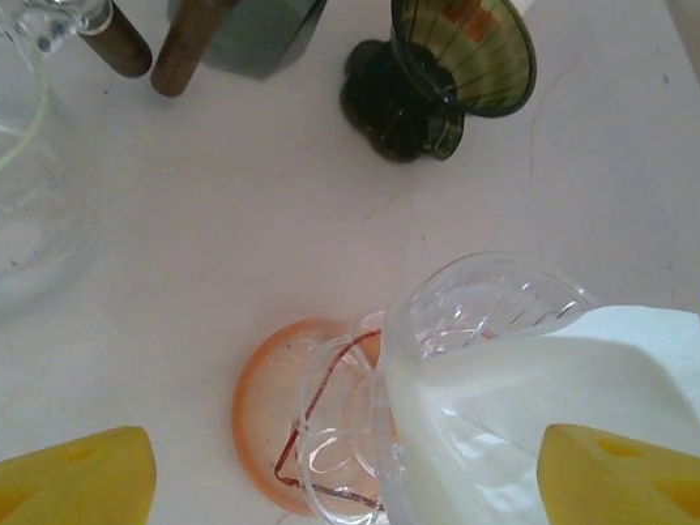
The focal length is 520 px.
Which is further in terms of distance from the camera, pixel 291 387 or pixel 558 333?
pixel 291 387

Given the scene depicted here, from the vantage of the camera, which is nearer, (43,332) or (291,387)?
(43,332)

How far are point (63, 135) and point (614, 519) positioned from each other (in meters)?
0.290

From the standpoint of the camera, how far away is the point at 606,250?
1.442ft

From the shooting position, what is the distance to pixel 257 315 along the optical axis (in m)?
0.291

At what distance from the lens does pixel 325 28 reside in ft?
1.190

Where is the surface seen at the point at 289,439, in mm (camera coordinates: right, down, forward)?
(-33, 97, 280)

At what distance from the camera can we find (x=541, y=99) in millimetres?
450

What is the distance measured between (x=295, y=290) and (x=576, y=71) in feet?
1.185

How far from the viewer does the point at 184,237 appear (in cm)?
28.2

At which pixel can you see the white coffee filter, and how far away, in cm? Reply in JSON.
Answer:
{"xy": [533, 393], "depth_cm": 14.0}

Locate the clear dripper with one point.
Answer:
(481,302)

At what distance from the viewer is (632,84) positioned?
0.520m

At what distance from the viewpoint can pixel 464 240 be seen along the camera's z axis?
0.372 m

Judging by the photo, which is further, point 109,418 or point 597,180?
point 597,180

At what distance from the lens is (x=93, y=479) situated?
0.239ft

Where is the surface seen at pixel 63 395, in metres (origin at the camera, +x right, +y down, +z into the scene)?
(-0.136, 0.063, 0.239)

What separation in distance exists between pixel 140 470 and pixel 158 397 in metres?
0.182

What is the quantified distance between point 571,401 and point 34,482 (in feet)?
0.413
